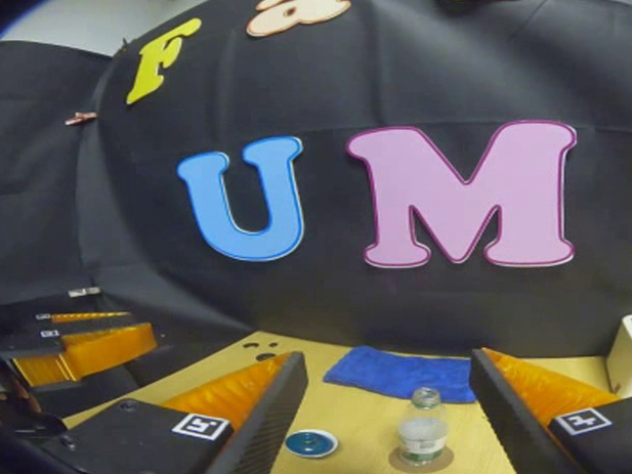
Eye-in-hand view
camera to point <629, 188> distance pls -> 34 centimeters
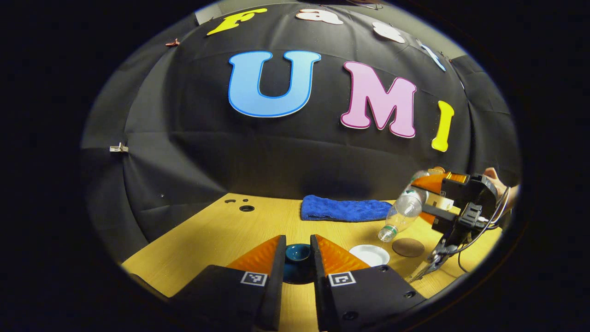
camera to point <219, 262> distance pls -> 21 centimeters
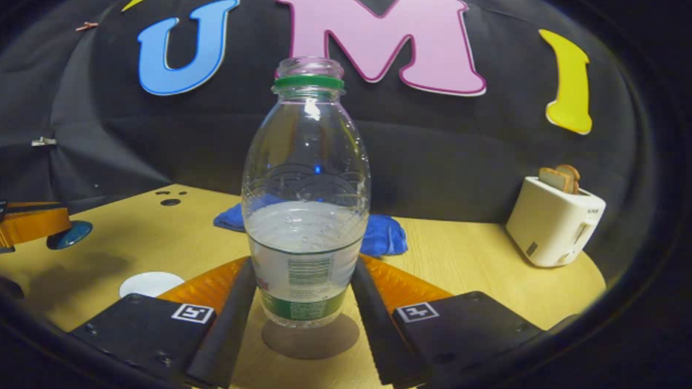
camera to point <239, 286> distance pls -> 10 centimeters
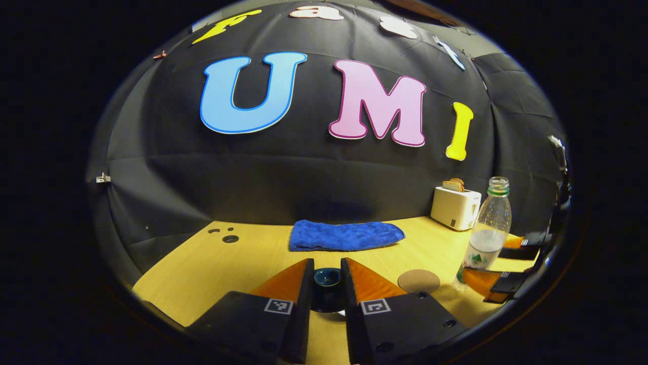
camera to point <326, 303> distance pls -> 9 centimeters
